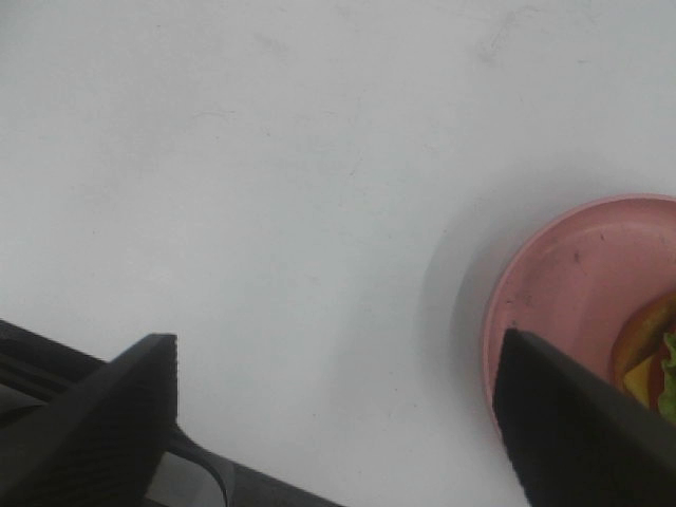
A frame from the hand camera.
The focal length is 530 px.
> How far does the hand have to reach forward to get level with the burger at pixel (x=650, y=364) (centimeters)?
13.6 cm
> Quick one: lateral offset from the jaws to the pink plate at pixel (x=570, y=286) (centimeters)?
15.0 cm to the right
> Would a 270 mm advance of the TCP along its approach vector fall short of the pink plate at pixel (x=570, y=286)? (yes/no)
no
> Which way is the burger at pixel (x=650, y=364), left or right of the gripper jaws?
right
